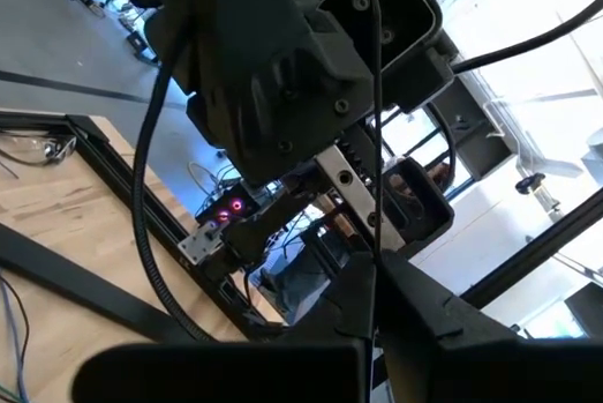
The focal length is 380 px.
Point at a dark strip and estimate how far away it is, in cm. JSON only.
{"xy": [25, 258], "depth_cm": 42.2}
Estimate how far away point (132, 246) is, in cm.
61.1
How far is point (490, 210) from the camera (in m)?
4.681
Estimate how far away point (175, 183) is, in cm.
296.9
